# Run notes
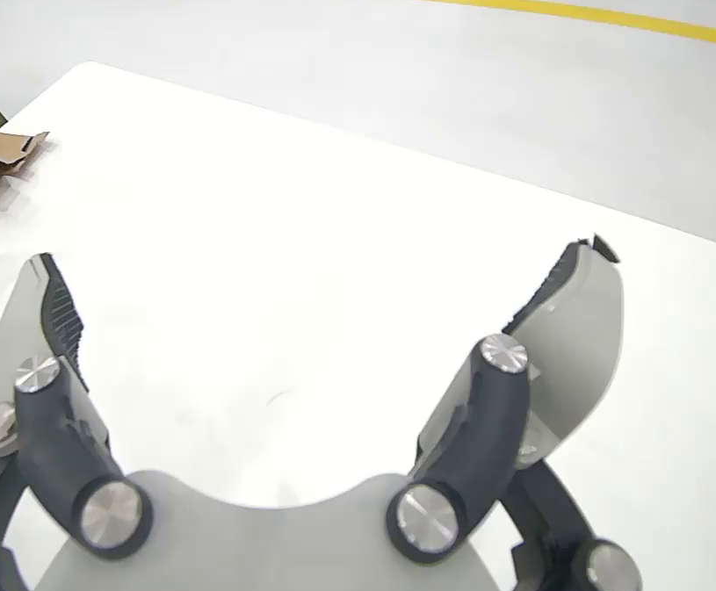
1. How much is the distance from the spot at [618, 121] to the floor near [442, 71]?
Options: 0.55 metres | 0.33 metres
0.55 metres
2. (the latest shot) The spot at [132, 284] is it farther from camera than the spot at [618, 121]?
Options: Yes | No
No
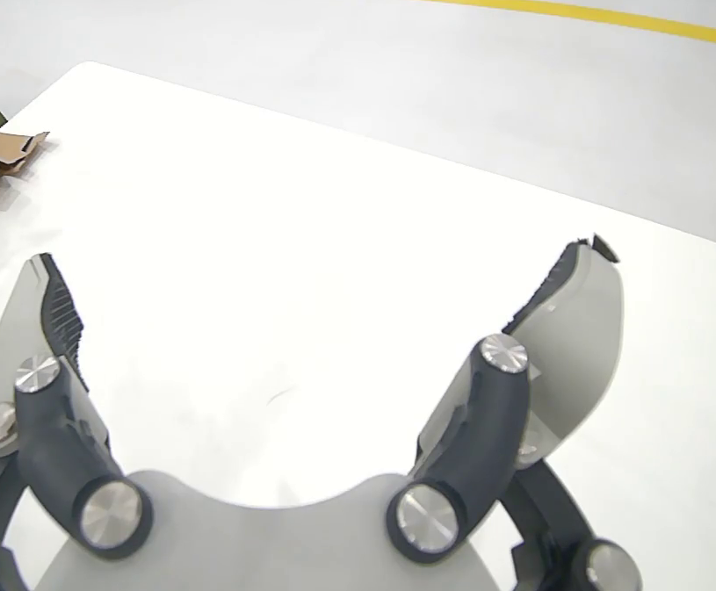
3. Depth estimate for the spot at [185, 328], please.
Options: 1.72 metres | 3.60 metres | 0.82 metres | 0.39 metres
0.39 metres
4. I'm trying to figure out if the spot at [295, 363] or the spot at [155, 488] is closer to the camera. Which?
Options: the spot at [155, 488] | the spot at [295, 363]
the spot at [155, 488]
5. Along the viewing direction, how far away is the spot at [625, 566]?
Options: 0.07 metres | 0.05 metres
0.07 metres
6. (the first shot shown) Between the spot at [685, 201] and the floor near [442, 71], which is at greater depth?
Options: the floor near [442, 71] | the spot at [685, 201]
the floor near [442, 71]
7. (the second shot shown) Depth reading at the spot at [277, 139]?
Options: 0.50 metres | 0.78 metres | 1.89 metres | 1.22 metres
0.50 metres
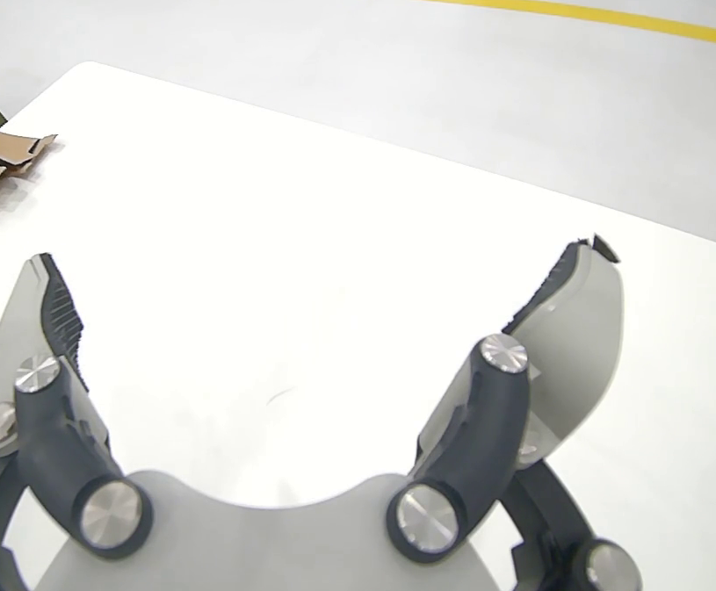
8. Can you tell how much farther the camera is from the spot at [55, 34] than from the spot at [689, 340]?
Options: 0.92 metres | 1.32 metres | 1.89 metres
1.32 metres
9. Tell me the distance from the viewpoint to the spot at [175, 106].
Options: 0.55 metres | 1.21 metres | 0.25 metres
0.55 metres
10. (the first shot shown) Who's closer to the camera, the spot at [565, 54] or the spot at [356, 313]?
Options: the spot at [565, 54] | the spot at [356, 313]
the spot at [356, 313]
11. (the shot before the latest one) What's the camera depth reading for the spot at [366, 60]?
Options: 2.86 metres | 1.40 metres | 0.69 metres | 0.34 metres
1.40 metres
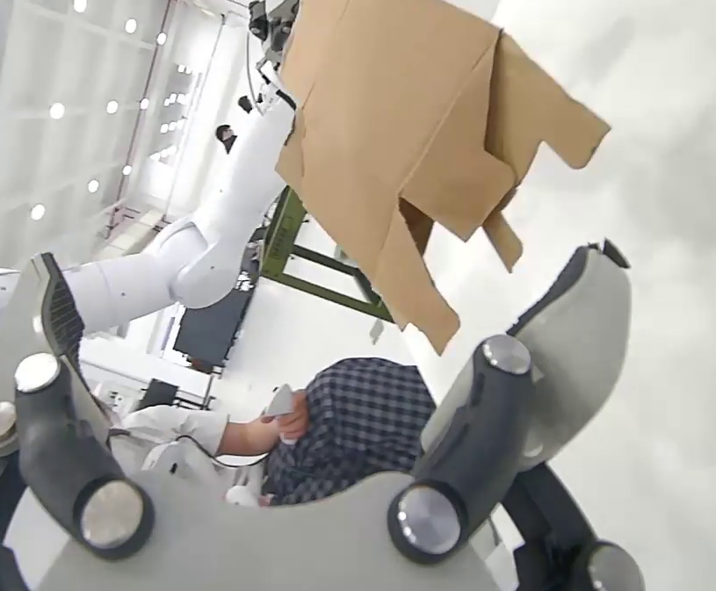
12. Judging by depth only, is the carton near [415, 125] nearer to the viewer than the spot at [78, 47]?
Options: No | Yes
Yes
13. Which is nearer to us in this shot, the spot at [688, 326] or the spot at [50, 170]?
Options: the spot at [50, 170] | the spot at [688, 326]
the spot at [688, 326]
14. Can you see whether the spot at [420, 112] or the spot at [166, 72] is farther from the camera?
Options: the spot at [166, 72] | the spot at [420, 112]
the spot at [166, 72]
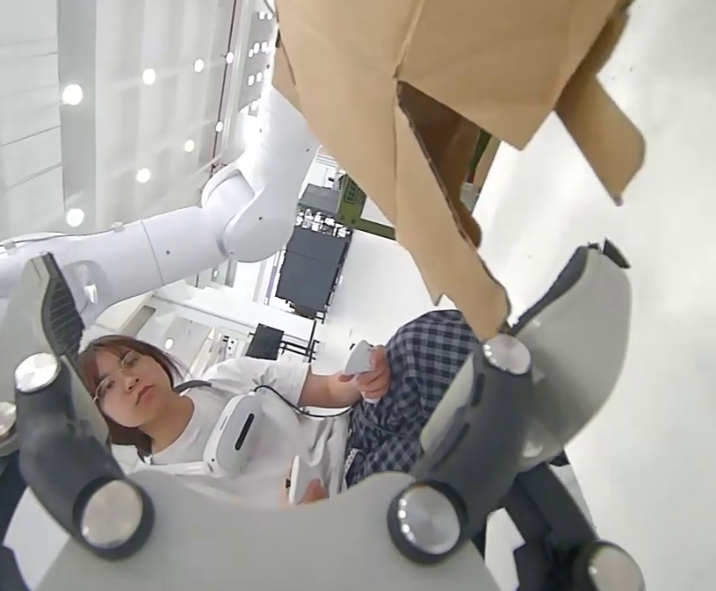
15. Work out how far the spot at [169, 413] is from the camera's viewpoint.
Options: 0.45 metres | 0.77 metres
0.77 metres
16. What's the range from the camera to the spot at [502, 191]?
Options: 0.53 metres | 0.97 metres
0.53 metres
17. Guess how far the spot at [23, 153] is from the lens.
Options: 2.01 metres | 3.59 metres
3.59 metres
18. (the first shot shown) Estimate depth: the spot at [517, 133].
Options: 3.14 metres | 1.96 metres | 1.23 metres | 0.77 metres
1.23 metres
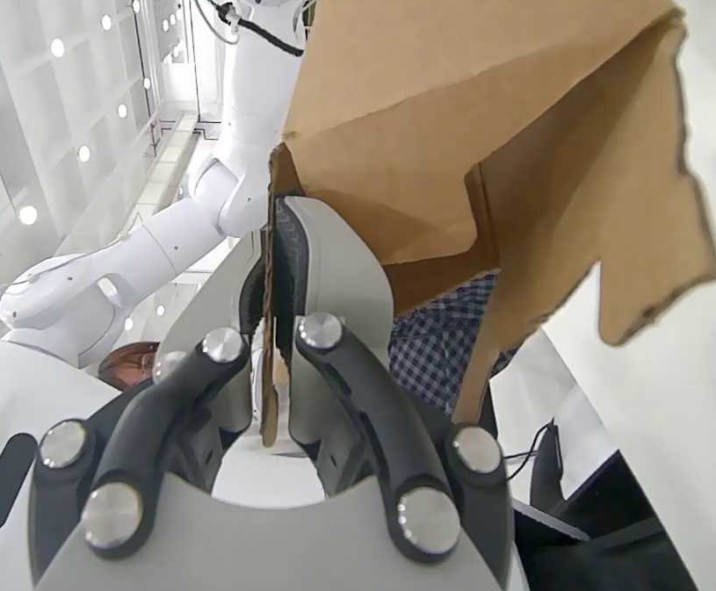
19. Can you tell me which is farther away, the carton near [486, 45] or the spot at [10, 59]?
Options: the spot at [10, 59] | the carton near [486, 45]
the spot at [10, 59]
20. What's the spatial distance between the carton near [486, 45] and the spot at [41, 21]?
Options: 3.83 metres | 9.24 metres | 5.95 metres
5.95 metres
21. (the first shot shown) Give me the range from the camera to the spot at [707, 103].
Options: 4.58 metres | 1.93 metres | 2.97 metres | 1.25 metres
1.25 metres
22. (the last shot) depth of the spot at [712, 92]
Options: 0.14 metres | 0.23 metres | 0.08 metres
0.23 metres
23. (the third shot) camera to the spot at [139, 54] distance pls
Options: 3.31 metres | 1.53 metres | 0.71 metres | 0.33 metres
1.53 metres
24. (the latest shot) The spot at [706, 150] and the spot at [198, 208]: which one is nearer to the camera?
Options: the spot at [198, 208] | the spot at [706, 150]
the spot at [706, 150]
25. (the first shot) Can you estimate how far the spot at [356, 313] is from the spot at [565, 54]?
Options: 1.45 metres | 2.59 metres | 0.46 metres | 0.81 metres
1.45 metres
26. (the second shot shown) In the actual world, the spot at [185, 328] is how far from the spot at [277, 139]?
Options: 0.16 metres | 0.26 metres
0.26 metres
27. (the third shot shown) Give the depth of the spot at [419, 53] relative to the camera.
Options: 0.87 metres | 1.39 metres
1.39 metres
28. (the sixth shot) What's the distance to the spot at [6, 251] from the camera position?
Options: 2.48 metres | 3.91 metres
3.91 metres
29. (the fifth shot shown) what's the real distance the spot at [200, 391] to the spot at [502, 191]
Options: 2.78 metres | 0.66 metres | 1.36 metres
0.66 metres
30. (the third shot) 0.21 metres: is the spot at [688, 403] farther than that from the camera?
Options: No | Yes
Yes
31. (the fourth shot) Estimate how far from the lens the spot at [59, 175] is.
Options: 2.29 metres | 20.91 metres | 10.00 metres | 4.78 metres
4.78 metres
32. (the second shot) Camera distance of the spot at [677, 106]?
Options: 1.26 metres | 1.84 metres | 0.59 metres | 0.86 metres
1.26 metres
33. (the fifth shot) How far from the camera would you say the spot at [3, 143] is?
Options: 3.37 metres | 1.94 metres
3.37 metres
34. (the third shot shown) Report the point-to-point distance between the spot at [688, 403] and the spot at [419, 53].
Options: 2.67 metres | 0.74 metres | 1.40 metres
1.40 metres
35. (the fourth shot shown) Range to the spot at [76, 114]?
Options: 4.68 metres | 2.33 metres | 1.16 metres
4.68 metres
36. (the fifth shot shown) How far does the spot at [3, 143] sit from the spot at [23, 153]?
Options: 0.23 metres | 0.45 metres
0.23 metres
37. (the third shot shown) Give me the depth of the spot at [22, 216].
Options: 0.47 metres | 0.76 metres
0.47 metres
